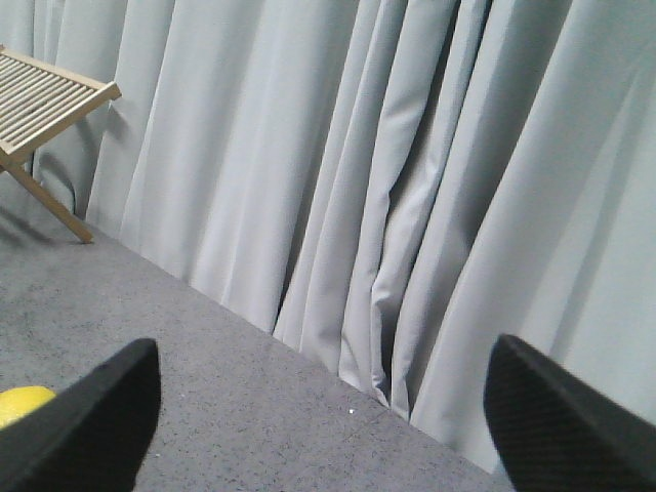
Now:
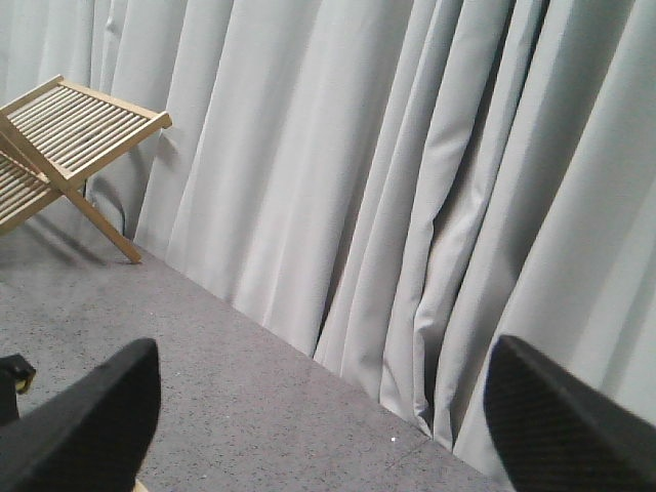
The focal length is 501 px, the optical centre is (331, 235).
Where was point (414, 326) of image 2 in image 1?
[371, 299]
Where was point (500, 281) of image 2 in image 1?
[454, 250]
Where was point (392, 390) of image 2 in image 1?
[350, 363]
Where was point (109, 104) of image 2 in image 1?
[53, 74]
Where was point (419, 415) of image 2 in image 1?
[377, 387]
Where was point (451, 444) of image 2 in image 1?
[408, 413]
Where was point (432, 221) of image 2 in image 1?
[388, 193]
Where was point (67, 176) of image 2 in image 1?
[8, 151]
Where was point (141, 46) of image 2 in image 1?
[87, 14]
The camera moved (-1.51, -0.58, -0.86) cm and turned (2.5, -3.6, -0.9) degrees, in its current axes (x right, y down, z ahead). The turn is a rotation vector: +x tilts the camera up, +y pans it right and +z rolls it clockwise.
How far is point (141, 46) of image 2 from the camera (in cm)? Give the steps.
Match in image 1: (87, 14)
Lens distortion: small
Corrected for the turn = (87, 14) rotated by (-2.5, 3.6, 0.9) degrees = (132, 42)
Shift in x = 132 − 141 = -9 px, too small to triangulate
Estimated depth ≈ 98.6 cm
